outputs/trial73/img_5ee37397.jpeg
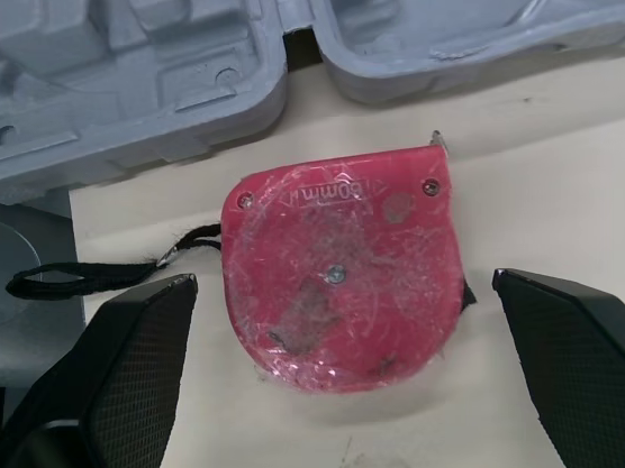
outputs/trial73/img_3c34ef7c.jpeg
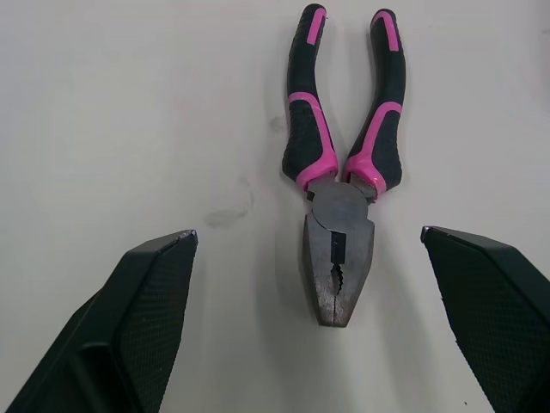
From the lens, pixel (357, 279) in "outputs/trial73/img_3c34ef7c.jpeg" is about five inches away.
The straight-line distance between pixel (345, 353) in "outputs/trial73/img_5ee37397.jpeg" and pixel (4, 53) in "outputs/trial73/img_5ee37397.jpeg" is five inches.
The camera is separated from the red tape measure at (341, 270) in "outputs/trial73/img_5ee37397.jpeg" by four inches.
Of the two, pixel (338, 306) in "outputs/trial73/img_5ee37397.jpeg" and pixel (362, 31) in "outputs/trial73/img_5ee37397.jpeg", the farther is pixel (362, 31) in "outputs/trial73/img_5ee37397.jpeg".
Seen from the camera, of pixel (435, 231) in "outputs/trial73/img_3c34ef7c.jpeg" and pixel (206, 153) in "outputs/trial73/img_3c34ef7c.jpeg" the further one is pixel (206, 153) in "outputs/trial73/img_3c34ef7c.jpeg".
